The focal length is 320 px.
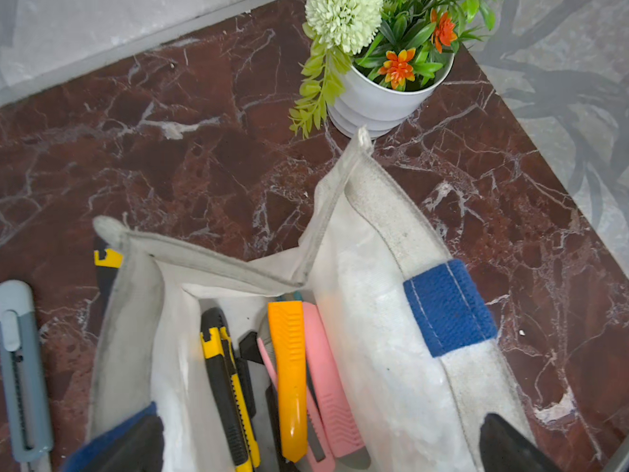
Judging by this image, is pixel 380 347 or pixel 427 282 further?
pixel 380 347

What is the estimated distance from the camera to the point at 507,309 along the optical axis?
0.399m

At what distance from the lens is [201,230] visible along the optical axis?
1.175ft

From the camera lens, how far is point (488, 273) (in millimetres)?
407

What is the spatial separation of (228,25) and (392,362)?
17.11 inches

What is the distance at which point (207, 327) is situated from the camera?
302 mm

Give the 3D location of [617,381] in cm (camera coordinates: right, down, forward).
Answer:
(40.3, 18.1, 40.2)

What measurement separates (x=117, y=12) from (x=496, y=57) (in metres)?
0.543

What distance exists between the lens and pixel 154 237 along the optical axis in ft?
0.380

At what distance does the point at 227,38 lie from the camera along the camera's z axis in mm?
423

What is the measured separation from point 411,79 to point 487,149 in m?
0.217

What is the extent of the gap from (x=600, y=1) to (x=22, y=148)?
2.231 ft

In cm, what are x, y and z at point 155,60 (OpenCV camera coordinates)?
(-18.9, -19.5, 39.8)

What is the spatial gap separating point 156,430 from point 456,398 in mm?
134

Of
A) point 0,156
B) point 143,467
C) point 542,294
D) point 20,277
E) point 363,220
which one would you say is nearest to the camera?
point 143,467

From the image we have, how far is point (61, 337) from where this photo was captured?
0.310 m

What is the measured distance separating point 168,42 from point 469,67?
1.379ft

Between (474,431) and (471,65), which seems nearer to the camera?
(474,431)

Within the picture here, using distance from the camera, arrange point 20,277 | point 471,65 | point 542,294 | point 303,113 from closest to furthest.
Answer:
point 303,113 < point 20,277 < point 542,294 < point 471,65

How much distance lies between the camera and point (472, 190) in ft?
1.428

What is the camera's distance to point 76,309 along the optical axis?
318mm

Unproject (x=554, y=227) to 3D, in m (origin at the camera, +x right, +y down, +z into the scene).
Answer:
(0.342, -0.010, 0.444)

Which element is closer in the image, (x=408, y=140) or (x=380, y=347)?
(x=380, y=347)
